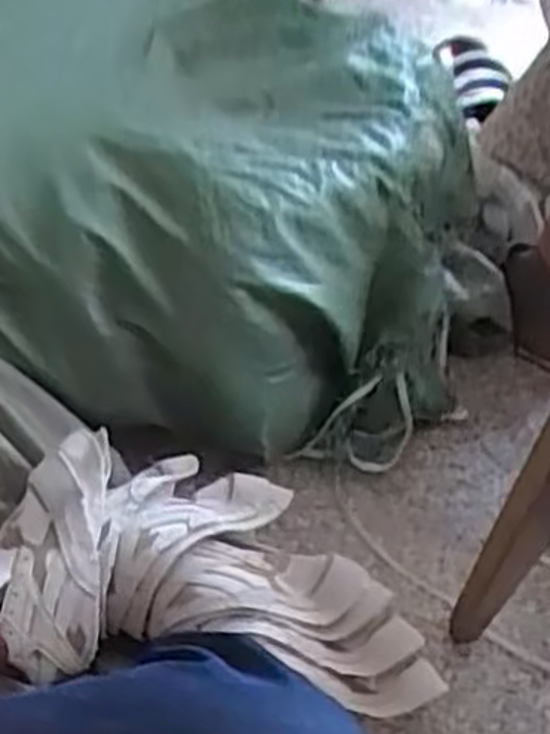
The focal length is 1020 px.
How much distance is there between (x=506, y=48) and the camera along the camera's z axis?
1.81 m

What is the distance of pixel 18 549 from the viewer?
2.722 ft

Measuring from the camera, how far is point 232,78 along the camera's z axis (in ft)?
3.70

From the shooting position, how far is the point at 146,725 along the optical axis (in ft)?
1.21

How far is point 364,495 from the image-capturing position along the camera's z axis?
1148mm

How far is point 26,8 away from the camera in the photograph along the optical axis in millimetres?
1145

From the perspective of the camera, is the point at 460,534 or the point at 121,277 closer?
the point at 121,277

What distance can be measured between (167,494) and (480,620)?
0.32m

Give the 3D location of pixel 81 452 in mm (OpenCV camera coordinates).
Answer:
(-179, 79, 930)

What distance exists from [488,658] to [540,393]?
1.369ft

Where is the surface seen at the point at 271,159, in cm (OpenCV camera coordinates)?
(-0.6, -19.9, 103.7)

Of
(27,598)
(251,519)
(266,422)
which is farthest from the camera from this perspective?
(266,422)

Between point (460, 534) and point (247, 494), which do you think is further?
point (460, 534)

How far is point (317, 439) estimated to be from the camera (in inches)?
44.39

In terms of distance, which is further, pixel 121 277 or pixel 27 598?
pixel 121 277

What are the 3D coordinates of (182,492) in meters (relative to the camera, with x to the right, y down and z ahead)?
(-0.087, 0.118, 0.947)

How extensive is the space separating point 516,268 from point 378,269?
40.5 centimetres

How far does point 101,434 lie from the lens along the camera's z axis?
945 millimetres

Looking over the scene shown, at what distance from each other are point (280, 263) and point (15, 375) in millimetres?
281

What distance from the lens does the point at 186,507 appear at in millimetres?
906

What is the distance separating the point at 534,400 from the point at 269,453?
0.38m

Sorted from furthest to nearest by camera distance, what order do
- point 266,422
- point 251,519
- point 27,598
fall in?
point 266,422 > point 251,519 > point 27,598

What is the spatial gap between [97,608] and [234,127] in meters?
0.52
